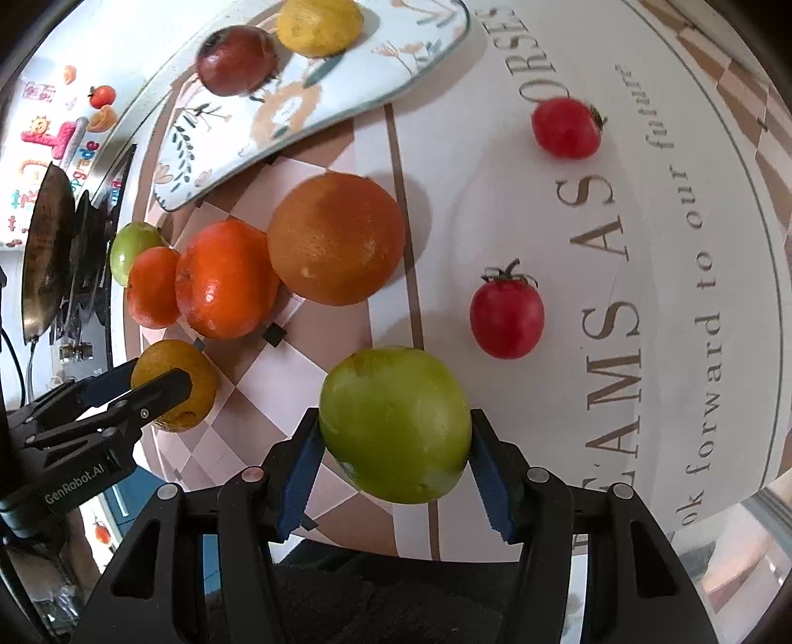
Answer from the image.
Say someone nudges the floral oval plate near <216, 137> straight away from the middle of the picture. Would it slide right or left? Answer in JSON.
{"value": "left"}
In 'the yellow fruit near <163, 356> is ___ the camera than the green fruit near <394, 414>', which phrase, closer to or farther from, would make the sentence wrong? Answer in JSON.
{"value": "closer to"}
If you counted objects on each side of the photo's vertical midline, which side's count, left or right, would include the yellow fruit near <163, 356>? Answer in JSON.
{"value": "left"}
Putting the yellow fruit near <163, 356> into the spot the green fruit near <394, 414> currently occupies means moving it which way in the image, right or left? Answer in JSON.
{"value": "right"}
